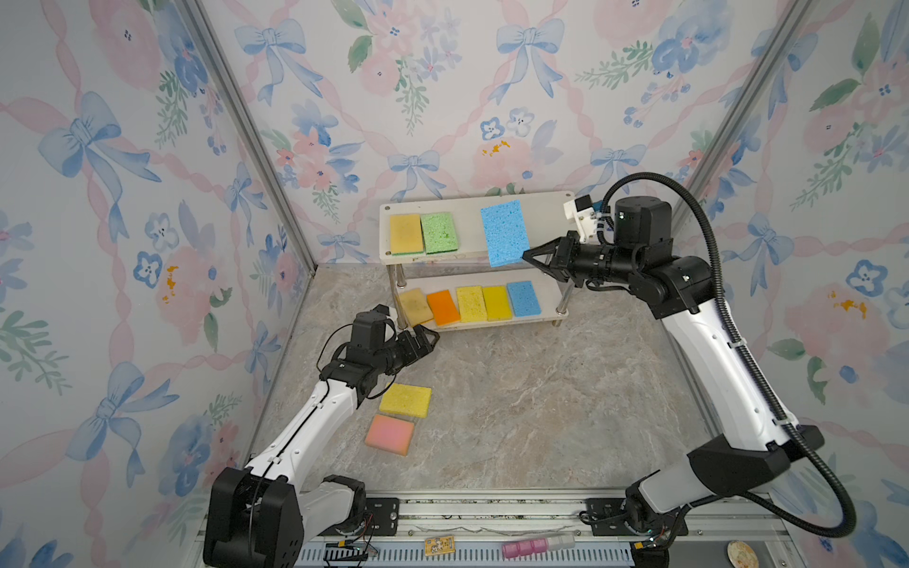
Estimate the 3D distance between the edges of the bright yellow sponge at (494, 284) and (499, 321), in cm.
12.2
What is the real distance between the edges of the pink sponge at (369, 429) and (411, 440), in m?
0.11
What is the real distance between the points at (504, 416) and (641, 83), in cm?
86.5
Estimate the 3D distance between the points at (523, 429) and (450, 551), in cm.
30.7
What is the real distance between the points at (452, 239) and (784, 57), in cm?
80.1
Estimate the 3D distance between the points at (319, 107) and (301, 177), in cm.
21.6
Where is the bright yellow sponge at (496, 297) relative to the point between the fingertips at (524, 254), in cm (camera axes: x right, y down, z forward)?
-1.0, 7.0, 40.5
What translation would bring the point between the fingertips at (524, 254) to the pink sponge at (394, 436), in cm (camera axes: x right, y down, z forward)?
-27.5, 40.9, 21.4
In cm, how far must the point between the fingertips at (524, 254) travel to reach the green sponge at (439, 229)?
23.9
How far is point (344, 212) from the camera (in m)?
1.10
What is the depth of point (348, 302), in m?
1.14
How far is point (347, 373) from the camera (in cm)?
59.5
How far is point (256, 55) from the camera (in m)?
0.78
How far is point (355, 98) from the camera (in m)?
0.85
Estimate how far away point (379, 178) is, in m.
1.02
